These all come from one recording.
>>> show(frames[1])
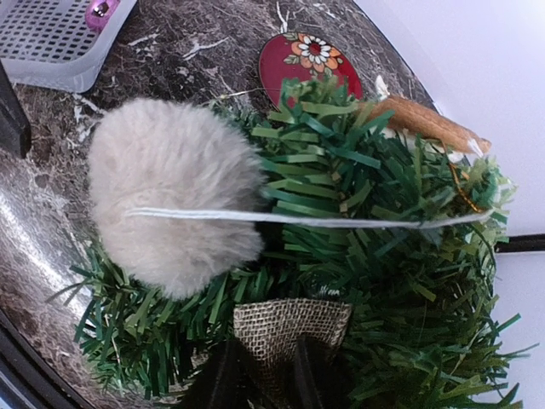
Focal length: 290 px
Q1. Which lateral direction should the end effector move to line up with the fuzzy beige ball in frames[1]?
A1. left

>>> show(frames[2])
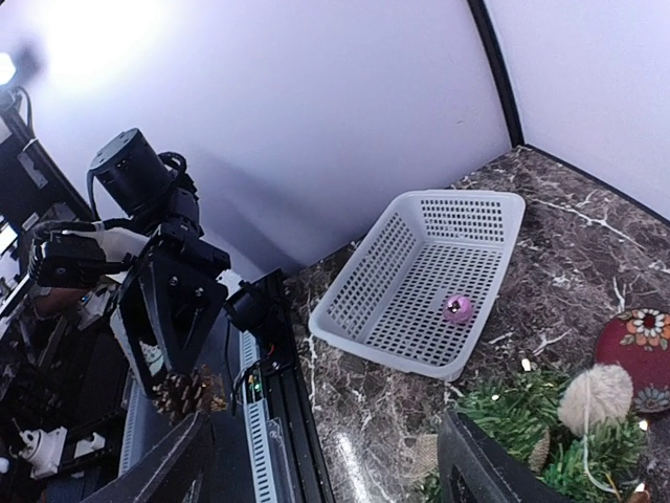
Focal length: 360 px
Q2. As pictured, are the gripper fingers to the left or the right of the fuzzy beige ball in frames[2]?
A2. left

